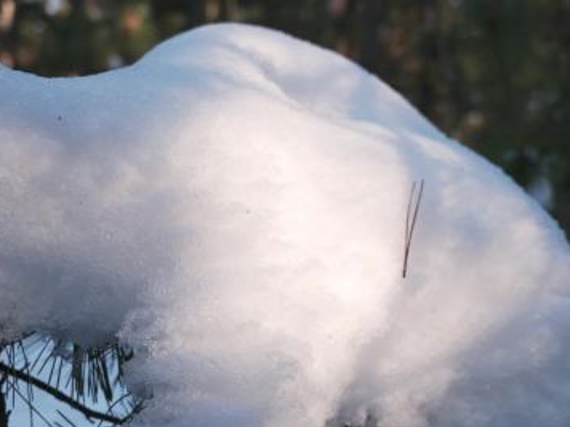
From end to end, how long is the thin dry needle on snow at (412, 219)?
8.1 cm.
